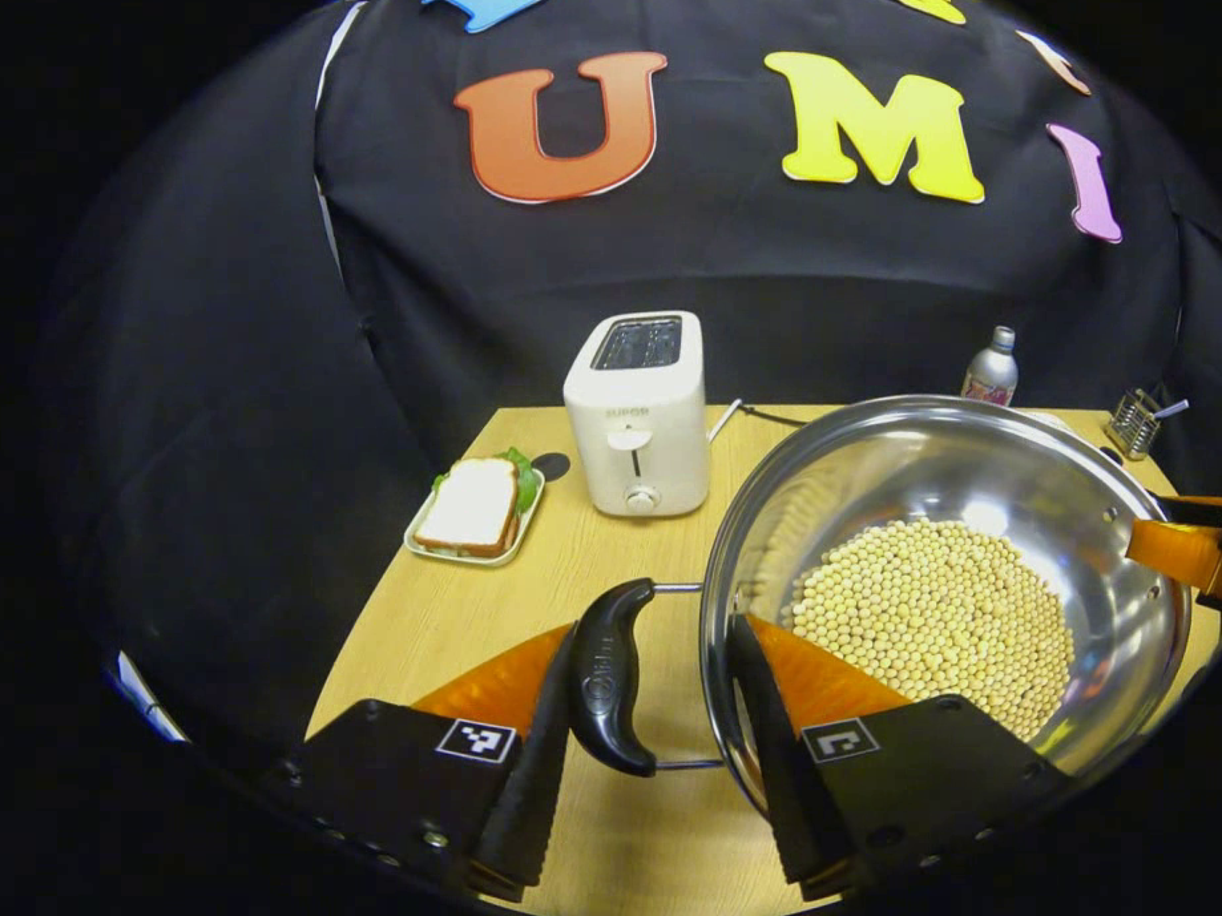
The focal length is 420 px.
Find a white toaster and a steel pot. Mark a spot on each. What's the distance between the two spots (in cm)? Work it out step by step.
White toaster: pixel (637, 419), depth ≈ 33.5 cm
Steel pot: pixel (993, 479), depth ≈ 20.0 cm
Gap across the image ≈ 22.4 cm
Depth gap = 33.5 - 20.0 = 13.5 cm
Distance = √(gap across the image² + depth gap²) = √(22.4² + 13.5²) = 26.2 cm
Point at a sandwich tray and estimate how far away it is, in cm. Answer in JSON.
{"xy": [476, 508], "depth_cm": 38.0}
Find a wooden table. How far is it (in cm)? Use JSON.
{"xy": [462, 612], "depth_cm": 32.0}
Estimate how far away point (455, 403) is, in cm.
64.7
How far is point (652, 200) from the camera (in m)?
0.491
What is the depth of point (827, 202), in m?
0.483
